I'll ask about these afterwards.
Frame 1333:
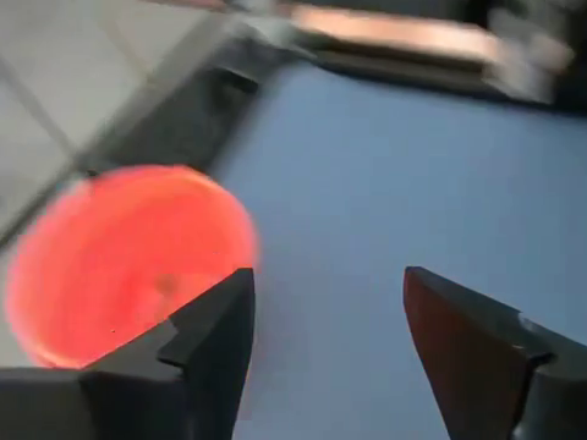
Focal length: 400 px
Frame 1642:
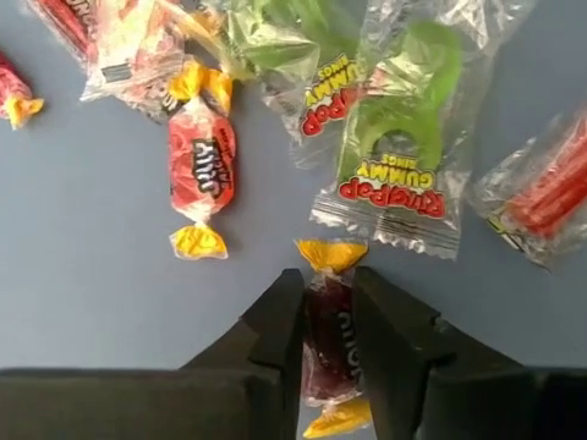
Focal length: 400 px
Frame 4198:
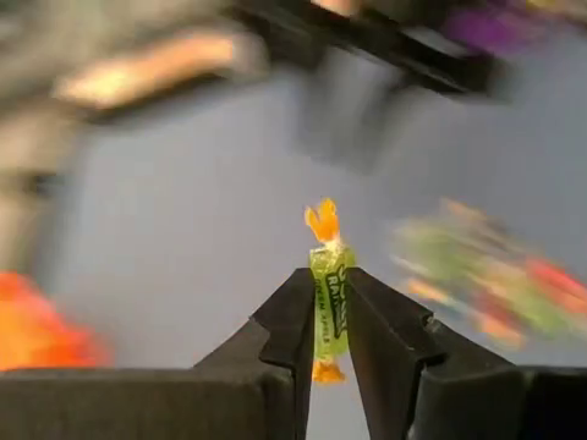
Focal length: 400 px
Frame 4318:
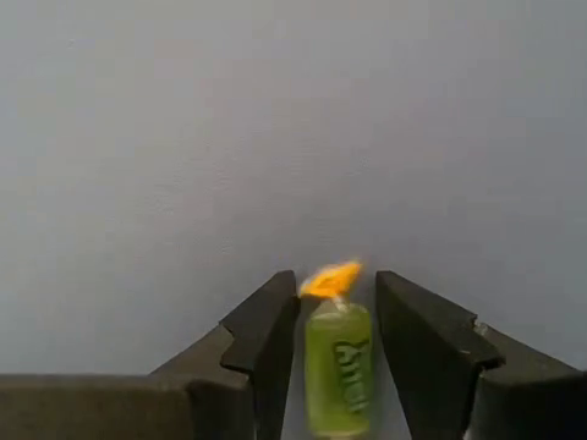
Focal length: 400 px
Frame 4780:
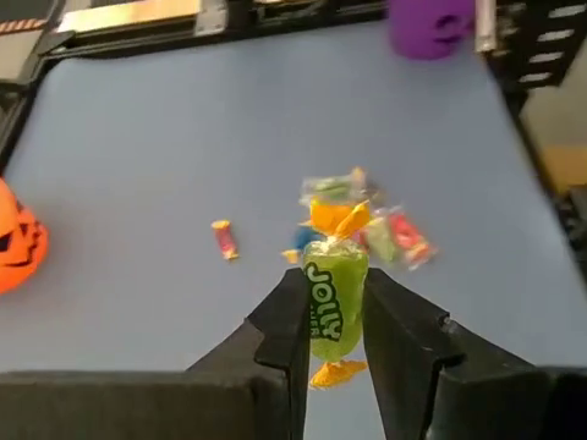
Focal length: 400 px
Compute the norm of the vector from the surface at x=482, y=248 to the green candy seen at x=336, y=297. Roughly 37 cm.
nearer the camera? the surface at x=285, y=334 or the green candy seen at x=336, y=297 The surface at x=285, y=334 sits closer.
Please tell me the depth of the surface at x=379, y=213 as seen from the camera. It's about 46 cm away.
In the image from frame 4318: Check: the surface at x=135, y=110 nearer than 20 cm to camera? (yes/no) yes
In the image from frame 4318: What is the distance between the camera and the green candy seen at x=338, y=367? Looks like 10 cm.
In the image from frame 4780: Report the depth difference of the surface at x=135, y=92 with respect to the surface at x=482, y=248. My estimate is 22 cm.
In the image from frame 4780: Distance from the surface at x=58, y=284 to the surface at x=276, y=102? It's about 38 cm.
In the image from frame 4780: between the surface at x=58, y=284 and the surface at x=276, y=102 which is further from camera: Looks like the surface at x=276, y=102.
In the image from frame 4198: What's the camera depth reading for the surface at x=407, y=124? I'd estimate 44 cm.
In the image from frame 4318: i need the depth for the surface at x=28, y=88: The depth is 10 cm.
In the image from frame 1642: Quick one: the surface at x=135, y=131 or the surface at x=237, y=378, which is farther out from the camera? The surface at x=135, y=131.
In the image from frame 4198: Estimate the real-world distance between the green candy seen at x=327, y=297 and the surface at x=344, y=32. roughly 20 cm
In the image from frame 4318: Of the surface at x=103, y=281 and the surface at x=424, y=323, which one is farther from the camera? That's the surface at x=103, y=281.
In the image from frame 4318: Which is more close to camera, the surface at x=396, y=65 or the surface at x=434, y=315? The surface at x=434, y=315, it seems.
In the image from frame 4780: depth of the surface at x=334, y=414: Roughly 36 cm.
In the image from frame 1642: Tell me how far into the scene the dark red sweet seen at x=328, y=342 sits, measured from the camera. About 10 cm from the camera.
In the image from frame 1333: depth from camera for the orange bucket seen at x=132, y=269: The depth is 33 cm.
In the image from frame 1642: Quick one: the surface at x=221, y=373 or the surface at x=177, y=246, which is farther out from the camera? I'd go with the surface at x=177, y=246.
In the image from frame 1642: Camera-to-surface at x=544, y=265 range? It's 10 cm away.
